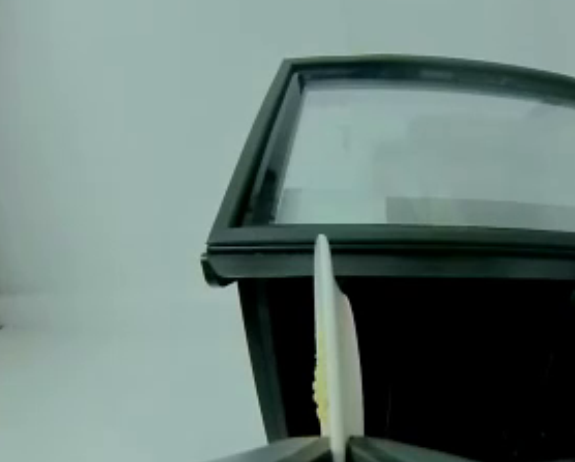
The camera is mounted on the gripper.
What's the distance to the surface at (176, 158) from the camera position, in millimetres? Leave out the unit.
942
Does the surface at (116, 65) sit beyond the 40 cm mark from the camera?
yep
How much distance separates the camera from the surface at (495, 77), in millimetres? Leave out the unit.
411
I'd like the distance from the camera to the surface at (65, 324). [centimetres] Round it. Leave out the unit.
122
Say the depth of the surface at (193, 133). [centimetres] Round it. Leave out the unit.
91
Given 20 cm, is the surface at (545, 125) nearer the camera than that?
nope
